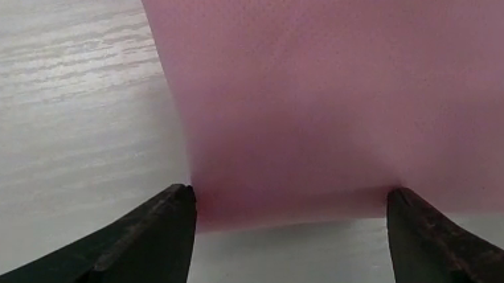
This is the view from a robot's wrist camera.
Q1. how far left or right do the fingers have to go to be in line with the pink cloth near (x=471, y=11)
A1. Right: 5.3 centimetres.

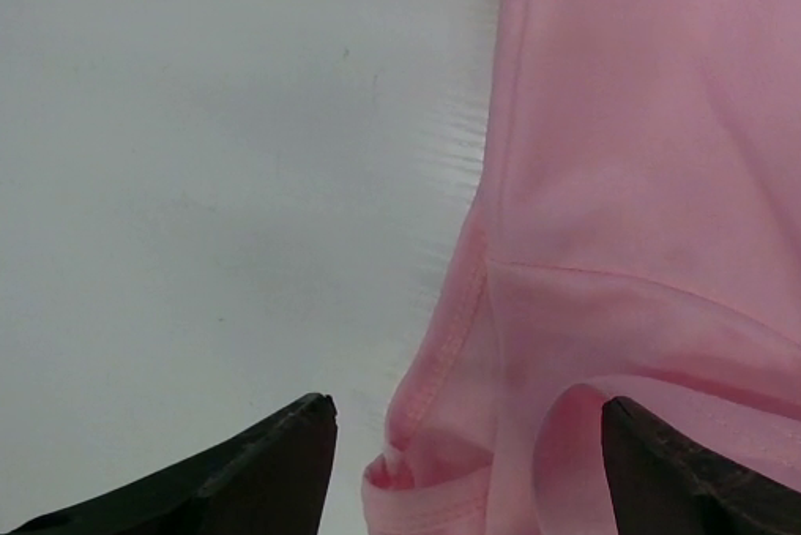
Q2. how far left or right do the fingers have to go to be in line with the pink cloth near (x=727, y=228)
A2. Right: 7.0 centimetres.

